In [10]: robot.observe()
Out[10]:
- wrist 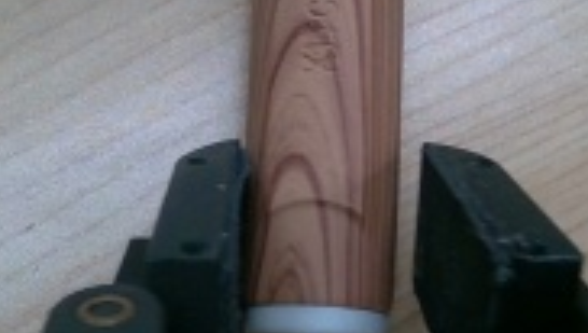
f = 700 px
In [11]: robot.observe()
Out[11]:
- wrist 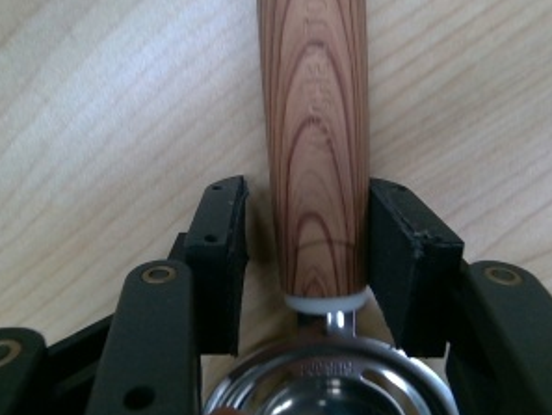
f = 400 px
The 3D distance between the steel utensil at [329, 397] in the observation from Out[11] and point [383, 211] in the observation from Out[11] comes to 42 mm.
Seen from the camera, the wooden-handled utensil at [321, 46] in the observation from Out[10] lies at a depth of 95 mm.
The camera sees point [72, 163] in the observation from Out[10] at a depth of 112 mm.
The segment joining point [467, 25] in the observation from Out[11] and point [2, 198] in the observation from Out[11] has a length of 129 mm.
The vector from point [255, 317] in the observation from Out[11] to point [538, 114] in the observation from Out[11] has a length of 91 mm.
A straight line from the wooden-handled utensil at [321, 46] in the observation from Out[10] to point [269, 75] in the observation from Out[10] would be 8 mm long.
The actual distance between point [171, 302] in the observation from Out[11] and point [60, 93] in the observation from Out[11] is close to 70 mm.
